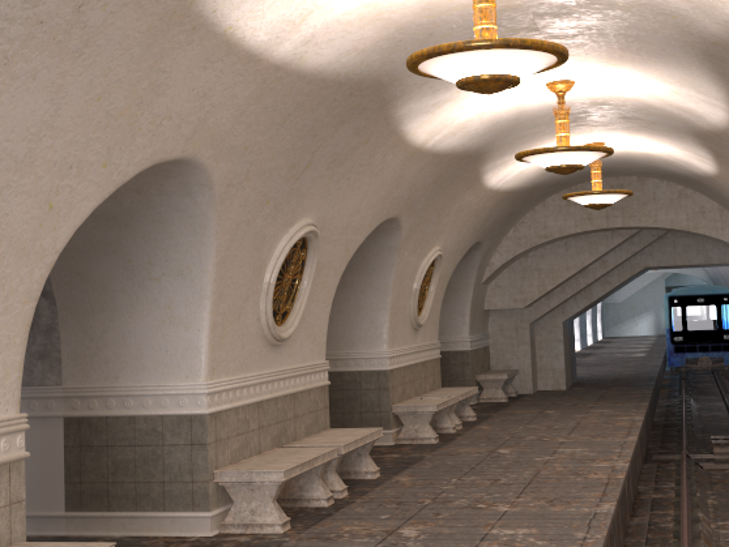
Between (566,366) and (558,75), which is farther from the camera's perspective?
(566,366)

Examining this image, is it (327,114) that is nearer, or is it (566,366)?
(327,114)

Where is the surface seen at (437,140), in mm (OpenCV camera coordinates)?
(795, -1460, 12610)

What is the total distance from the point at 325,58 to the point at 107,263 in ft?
8.47

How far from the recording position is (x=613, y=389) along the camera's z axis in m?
23.0

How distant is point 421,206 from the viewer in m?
14.6

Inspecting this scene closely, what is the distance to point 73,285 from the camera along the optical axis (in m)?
9.71

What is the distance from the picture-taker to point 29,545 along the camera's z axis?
22.1 feet

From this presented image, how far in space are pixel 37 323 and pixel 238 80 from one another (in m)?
3.32

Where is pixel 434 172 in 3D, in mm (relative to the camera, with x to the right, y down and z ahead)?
(839, -1207, 13820)

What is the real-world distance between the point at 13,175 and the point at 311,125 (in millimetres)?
3616

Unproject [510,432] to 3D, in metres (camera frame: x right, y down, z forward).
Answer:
(2.01, 2.19, 16.07)

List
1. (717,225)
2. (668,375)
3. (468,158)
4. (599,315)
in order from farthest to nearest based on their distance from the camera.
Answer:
(599,315) > (668,375) > (717,225) > (468,158)

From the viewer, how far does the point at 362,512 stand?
10.2 m

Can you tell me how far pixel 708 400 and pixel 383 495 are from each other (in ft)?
77.6

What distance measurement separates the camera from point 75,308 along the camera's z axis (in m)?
9.80

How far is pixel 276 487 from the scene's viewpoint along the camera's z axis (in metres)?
9.48

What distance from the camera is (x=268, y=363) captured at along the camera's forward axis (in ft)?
35.9

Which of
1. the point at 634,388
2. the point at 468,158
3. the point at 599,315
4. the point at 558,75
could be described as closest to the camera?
the point at 558,75

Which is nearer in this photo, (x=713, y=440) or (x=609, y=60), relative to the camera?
(x=609, y=60)

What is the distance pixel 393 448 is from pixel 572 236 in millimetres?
8489

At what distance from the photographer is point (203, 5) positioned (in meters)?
6.62

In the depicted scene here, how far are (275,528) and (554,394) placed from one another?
44.8ft
